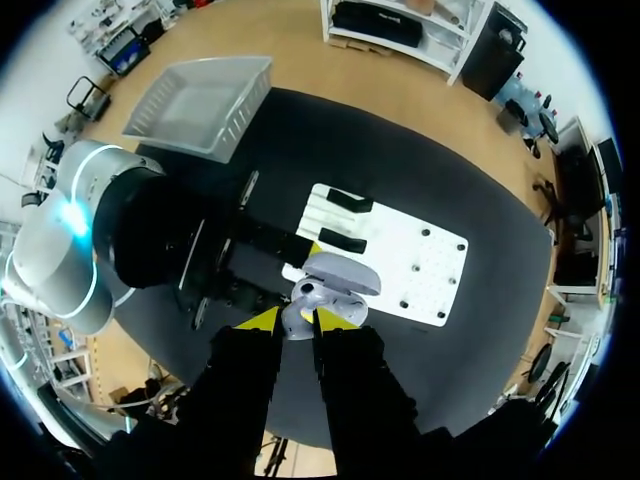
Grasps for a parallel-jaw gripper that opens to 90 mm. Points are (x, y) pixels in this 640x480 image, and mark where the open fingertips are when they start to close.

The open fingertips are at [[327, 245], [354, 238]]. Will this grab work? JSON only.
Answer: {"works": false, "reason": "too_narrow"}

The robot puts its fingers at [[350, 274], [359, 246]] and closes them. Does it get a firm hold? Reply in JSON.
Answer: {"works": false, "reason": "finger_hits_object"}

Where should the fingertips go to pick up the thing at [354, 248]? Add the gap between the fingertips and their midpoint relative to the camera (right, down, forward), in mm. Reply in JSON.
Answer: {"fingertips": [[336, 255], [345, 229]], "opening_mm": 41, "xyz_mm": [52, 13, 312]}

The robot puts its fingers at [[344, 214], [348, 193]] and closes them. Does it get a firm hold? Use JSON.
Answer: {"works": true}

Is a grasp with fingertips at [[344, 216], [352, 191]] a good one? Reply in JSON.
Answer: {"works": true}

